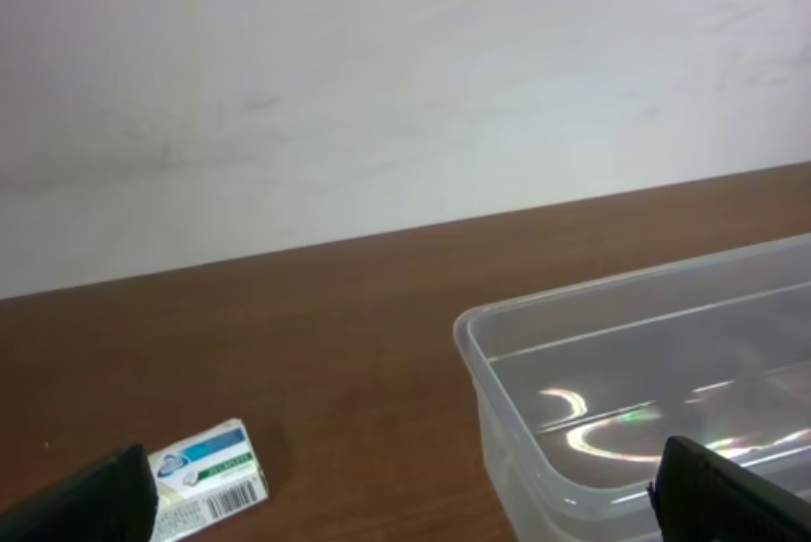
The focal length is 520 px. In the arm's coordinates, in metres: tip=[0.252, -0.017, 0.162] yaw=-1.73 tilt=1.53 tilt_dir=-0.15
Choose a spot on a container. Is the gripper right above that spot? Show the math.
Container: at (745, 349)
Where the gripper would land: below the image
Gap right in the image ≈ 0.205 m
Gap up in the image ≈ 0.208 m
Image right, in the arm's axes = (cos(yaw), sin(yaw)) = (cos(-1.73), sin(-1.73)) = (-0.159, -0.987)
Image up, in the arm's axes = (-sin(yaw), cos(yaw)) = (0.987, -0.159)
Move = gap right × image right + gap up × image up = 0.205 × (-0.159, -0.987) + 0.208 × (0.987, -0.159) = (0.173, -0.235) m
New position = tip + move = (0.252, -0.017) + (0.173, -0.235) = (0.425, -0.252) m
Distance to move = √(0.173² + (-0.235)²) = 0.292 m
Lined up (within 0.02 m)? 0.292 ≥ 0.02, so no
